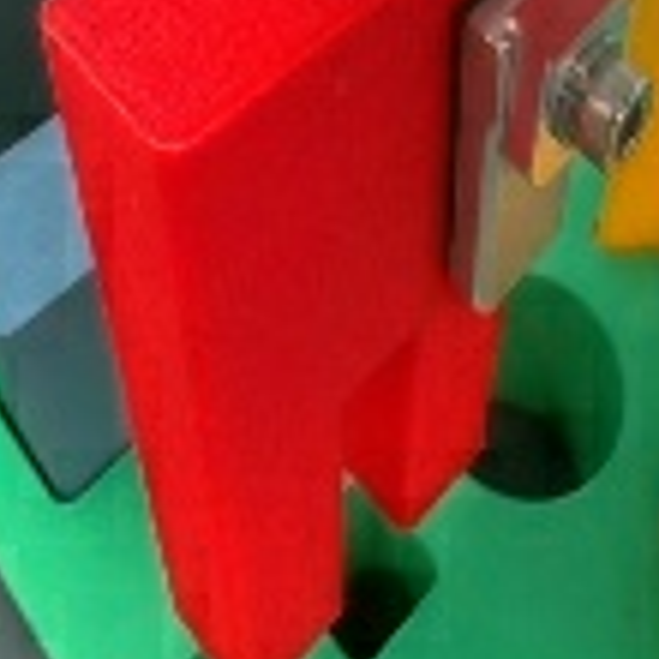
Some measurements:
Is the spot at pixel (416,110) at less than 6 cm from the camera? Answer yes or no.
no
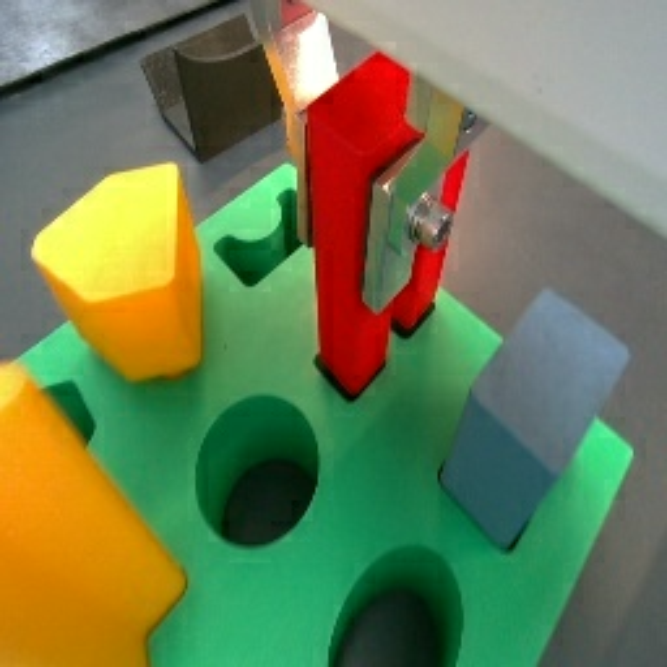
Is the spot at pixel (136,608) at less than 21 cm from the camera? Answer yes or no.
yes
